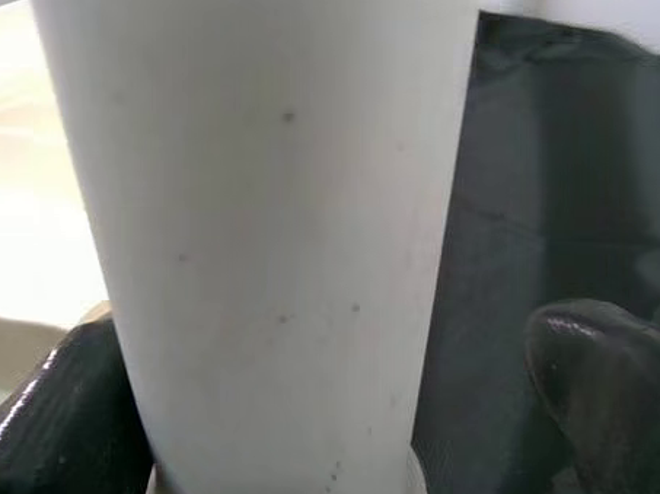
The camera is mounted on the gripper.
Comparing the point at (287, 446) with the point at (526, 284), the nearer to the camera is the point at (287, 446).
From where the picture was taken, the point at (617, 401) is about 74 mm away.
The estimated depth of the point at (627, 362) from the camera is 74 mm.
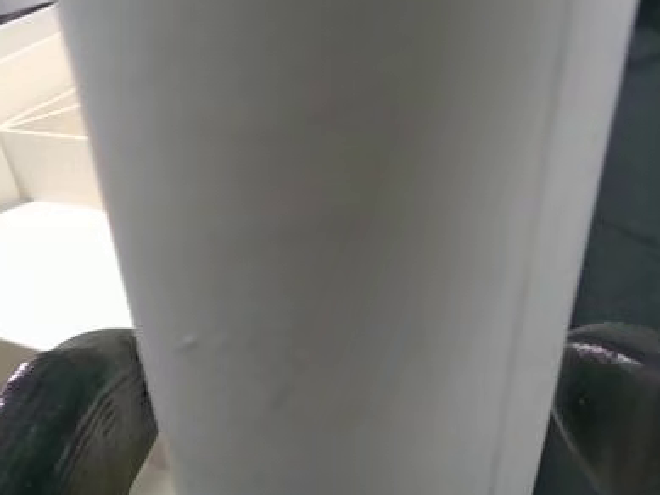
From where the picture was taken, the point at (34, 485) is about 59 mm away.
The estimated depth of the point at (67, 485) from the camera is 63 mm.
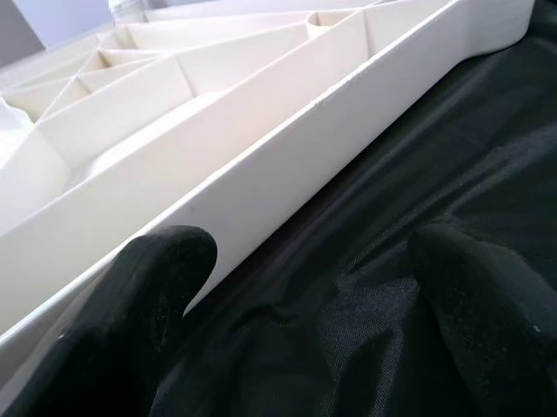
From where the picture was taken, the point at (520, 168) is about 117 mm away.
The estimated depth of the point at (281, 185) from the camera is 111 mm.
